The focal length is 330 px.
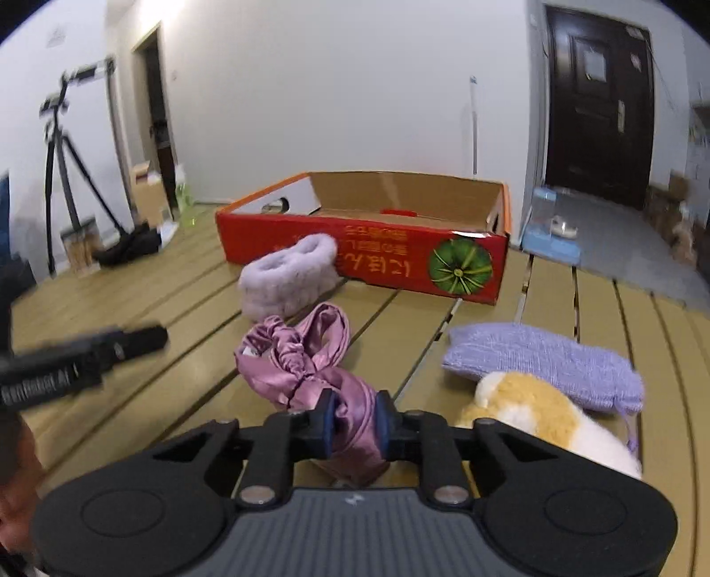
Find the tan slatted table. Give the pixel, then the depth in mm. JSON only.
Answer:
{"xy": [155, 311], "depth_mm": 322}

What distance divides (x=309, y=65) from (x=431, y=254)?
1.76 metres

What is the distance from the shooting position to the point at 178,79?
1.94 metres

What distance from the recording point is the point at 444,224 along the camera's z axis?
46.2cm

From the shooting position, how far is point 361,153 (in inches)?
61.55

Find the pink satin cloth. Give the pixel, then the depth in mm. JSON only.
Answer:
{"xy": [306, 369], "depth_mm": 159}

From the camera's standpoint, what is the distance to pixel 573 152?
2534mm

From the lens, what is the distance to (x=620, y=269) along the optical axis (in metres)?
1.46

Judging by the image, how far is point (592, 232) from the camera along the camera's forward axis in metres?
1.90

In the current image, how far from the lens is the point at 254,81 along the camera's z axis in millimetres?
1624

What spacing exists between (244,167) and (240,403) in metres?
2.30

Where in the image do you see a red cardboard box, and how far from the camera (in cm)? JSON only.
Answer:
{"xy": [355, 253], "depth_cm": 31.4}

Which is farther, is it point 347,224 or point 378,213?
point 378,213

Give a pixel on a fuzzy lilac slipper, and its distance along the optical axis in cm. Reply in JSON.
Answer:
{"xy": [289, 280], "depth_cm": 25.9}

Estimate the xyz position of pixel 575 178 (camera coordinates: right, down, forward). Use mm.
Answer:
(2279, -1469, 2664)

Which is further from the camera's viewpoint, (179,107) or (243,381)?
(179,107)

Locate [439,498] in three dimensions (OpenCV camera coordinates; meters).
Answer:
(0.015, 0.034, 0.055)

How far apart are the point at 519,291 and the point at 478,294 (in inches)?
2.38

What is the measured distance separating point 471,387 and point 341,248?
0.18 m

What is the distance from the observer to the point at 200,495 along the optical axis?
0.05 metres

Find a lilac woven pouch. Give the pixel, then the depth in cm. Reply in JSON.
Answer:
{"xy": [542, 364], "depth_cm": 16.8}

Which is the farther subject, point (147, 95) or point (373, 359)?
point (147, 95)
